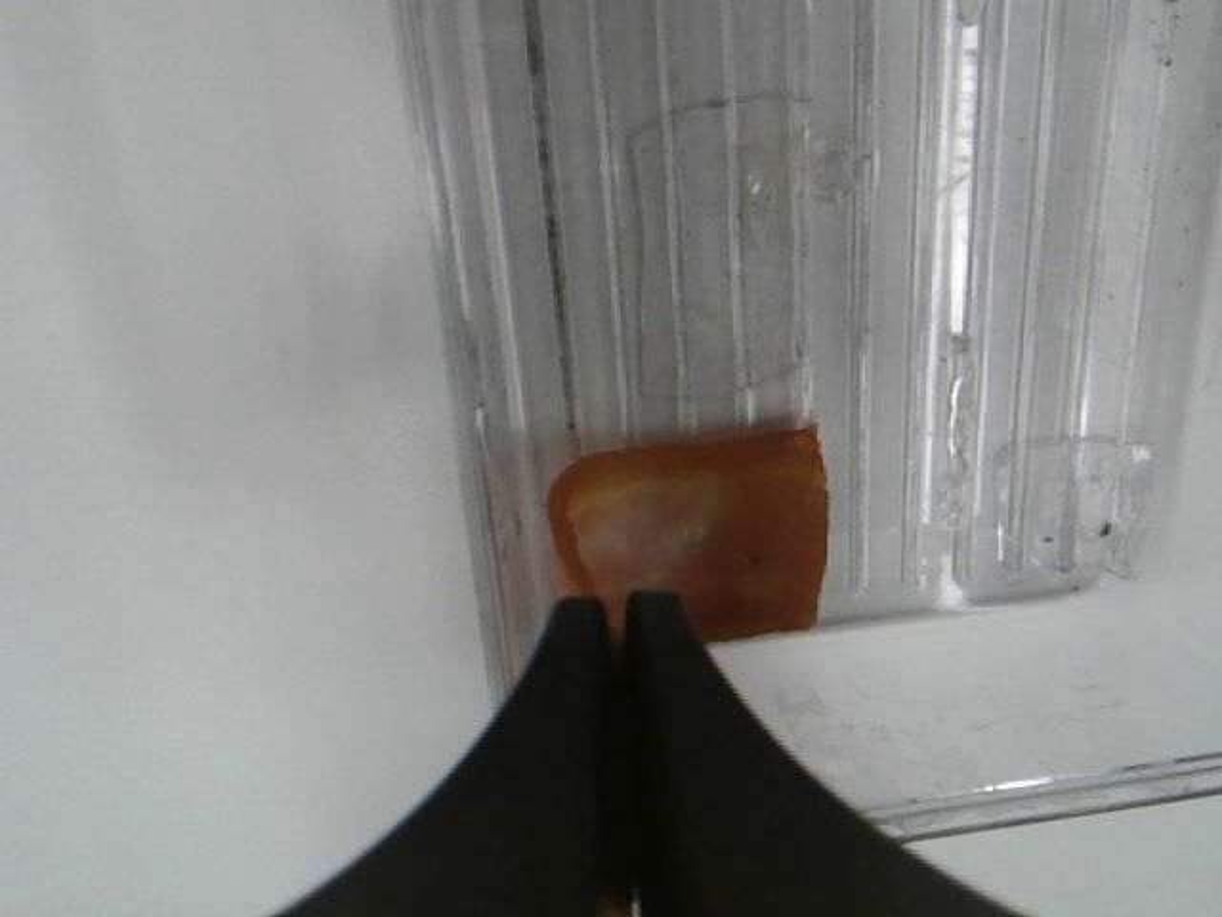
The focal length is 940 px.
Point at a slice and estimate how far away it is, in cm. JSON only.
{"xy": [718, 524], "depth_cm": 18.2}
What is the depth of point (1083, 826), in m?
0.225
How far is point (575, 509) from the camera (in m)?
0.172
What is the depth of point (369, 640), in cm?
18.6
